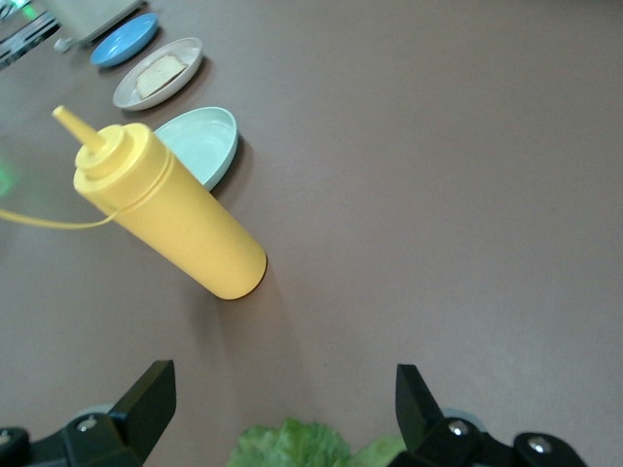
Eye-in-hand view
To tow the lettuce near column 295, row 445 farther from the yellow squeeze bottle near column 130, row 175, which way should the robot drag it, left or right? right
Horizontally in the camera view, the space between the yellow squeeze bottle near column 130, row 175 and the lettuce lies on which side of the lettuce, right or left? left
